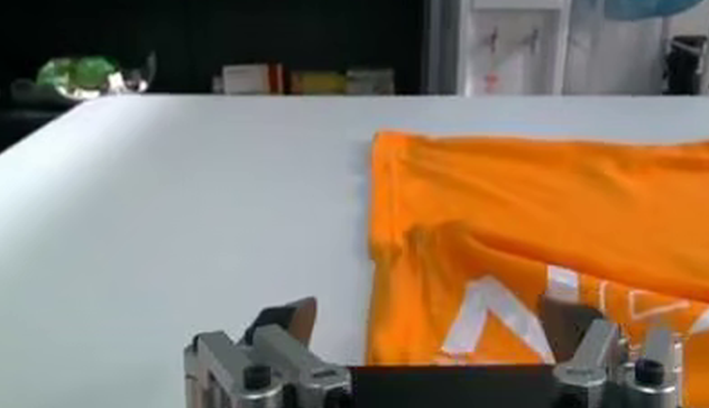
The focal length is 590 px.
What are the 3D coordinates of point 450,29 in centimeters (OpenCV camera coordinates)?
(26.6, -48.1, 160.1)

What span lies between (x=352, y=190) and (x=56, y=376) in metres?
0.224

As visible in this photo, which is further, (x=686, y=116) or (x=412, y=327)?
(x=686, y=116)

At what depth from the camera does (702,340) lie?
260 mm

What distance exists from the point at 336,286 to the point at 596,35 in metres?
1.870

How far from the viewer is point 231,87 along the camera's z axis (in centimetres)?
184.0

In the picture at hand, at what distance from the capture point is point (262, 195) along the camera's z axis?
42.7 centimetres

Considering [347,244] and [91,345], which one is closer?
[91,345]

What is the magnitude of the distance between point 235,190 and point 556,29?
1.329 m

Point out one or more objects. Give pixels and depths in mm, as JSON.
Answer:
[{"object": "shirt", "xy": [672, 257], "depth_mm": 336}, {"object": "logo", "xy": [563, 282], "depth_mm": 295}]

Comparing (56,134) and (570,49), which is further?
(570,49)

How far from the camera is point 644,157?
0.458 meters

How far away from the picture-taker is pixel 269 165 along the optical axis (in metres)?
0.480

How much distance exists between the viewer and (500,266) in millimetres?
314

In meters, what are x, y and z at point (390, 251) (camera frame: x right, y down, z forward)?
(0.021, 0.027, 0.343)

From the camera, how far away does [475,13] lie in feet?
4.889

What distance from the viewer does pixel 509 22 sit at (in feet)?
4.943

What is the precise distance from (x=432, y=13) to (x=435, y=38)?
0.080 metres
